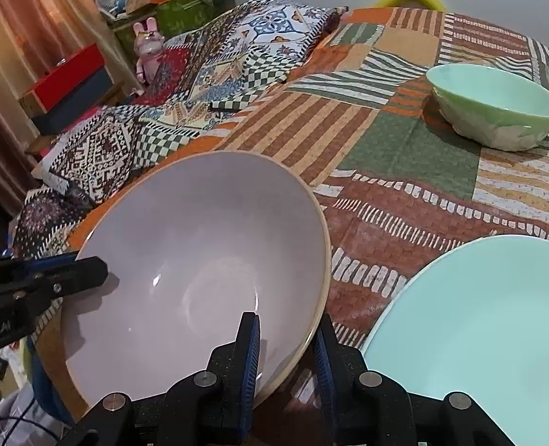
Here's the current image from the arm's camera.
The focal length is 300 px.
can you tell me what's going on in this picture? a gripper with black fingers is up close to a pale pinkish-white bowl that's tipped on its side. there are two mint green dishes to the right, all over a patterned patchwork cloth. a small pink toy and a red box-like thing are in the background.
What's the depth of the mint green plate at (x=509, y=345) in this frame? The camera's distance to the mint green plate at (x=509, y=345) comes out to 10.2 centimetres.
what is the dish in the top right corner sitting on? it's sitting on the patchwork cloth.
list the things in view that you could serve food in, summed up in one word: dishes
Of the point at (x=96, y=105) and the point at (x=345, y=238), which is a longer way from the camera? Seen from the camera, of the point at (x=96, y=105) and the point at (x=345, y=238) the further one is the point at (x=96, y=105).
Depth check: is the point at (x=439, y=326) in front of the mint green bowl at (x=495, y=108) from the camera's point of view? Yes.
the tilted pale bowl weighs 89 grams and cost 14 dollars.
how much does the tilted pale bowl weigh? 89 grams
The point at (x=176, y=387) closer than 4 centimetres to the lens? No.
